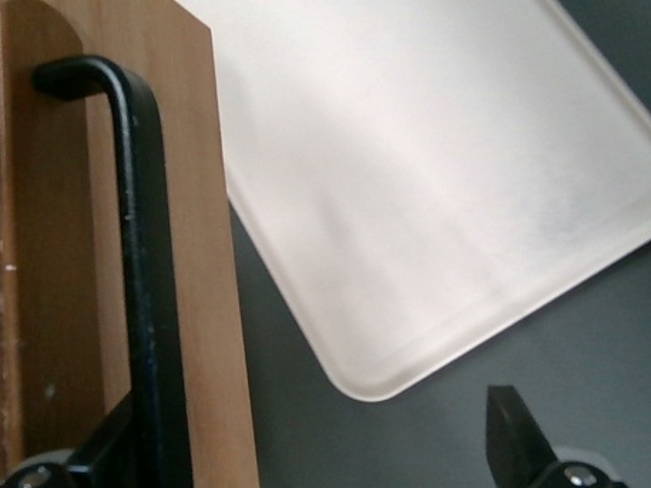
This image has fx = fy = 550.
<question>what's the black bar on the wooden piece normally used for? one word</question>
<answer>Pulling</answer>
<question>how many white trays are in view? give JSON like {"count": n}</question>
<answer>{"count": 1}</answer>
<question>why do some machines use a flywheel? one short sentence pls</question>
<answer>A flywheel stores rotational energy and smooths out changes in speed.</answer>
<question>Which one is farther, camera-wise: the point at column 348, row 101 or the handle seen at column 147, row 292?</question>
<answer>point at column 348, row 101</answer>
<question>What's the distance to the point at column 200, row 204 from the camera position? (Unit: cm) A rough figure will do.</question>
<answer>23</answer>
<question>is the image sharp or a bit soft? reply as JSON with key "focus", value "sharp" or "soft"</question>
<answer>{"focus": "soft"}</answer>
